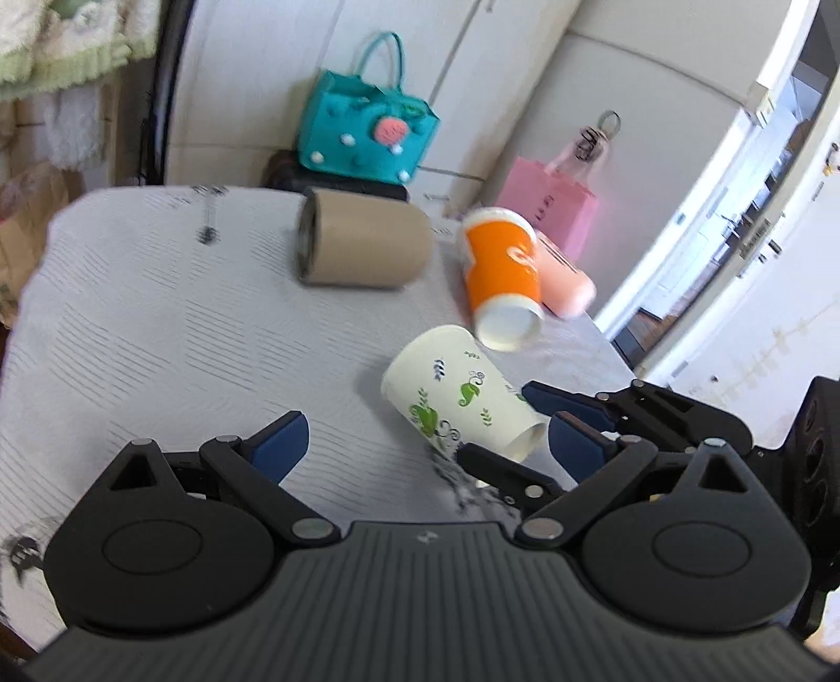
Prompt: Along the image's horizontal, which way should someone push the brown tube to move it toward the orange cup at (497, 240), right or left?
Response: right

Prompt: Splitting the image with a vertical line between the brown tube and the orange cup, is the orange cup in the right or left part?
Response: right

